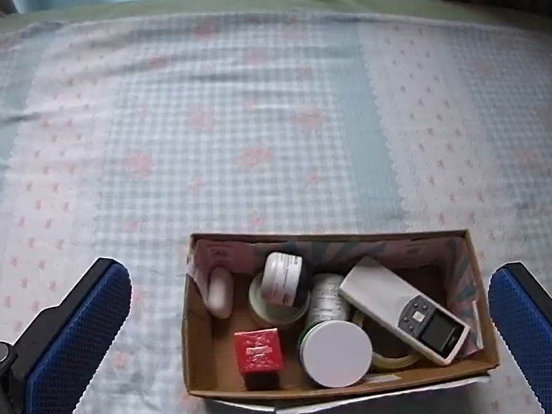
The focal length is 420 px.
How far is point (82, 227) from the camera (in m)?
0.532
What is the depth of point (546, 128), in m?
0.745
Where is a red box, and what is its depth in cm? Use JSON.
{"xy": [255, 348], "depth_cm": 37.1}
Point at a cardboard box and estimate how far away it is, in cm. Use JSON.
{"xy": [436, 261], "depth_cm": 52.4}
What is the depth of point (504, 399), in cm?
45.2
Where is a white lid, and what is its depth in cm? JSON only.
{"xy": [336, 352], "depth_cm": 39.5}
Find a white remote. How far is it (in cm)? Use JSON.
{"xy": [374, 289], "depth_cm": 46.7}
